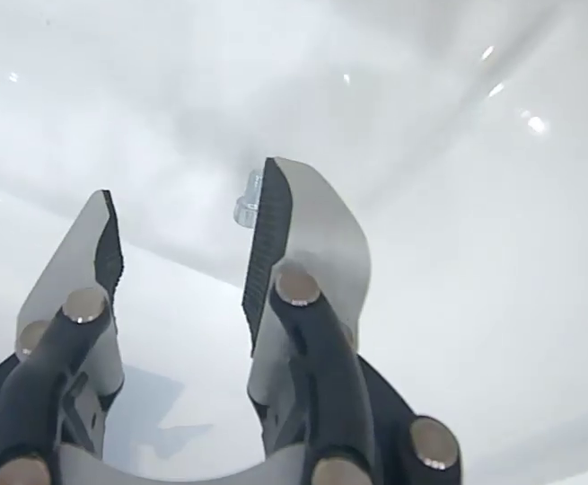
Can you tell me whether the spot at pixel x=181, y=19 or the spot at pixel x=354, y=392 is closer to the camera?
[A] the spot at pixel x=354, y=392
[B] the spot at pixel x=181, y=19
[A] the spot at pixel x=354, y=392
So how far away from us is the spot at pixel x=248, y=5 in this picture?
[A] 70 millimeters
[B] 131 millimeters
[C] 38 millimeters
[B] 131 millimeters
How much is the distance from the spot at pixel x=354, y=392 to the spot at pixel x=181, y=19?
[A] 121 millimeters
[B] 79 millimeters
[A] 121 millimeters
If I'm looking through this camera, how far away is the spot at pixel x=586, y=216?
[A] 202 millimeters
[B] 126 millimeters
[A] 202 millimeters
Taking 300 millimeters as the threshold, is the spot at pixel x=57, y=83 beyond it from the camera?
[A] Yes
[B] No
[B] No
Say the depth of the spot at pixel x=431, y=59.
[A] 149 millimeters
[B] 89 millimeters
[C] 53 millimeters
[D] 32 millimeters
[A] 149 millimeters
